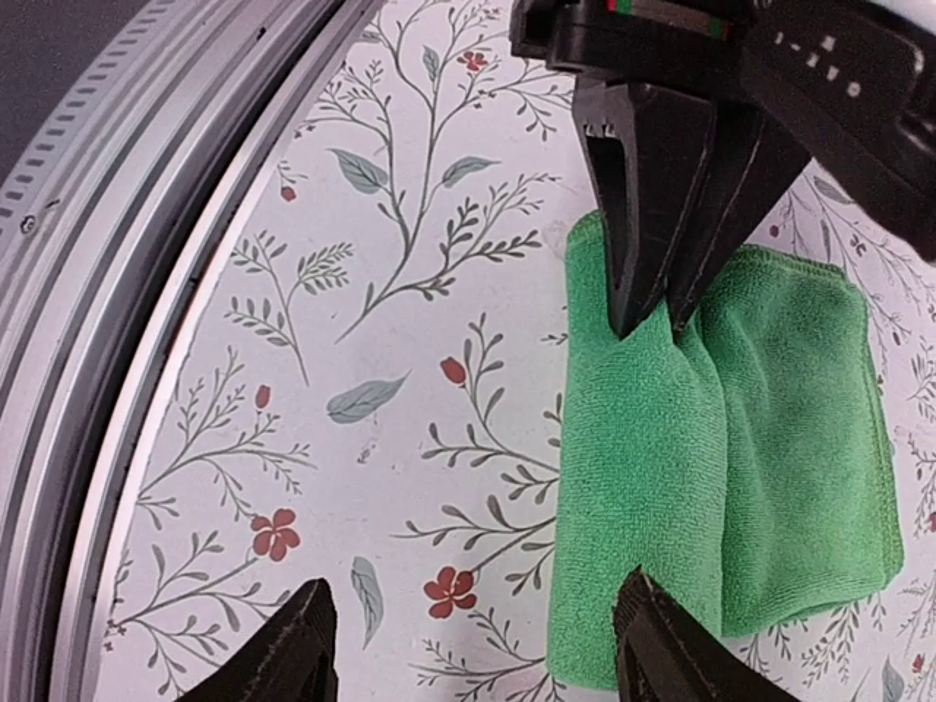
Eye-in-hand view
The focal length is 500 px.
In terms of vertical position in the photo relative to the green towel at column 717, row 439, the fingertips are further down.
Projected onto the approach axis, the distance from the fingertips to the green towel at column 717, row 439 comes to 4cm.
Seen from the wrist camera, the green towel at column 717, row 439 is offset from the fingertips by 7cm right.
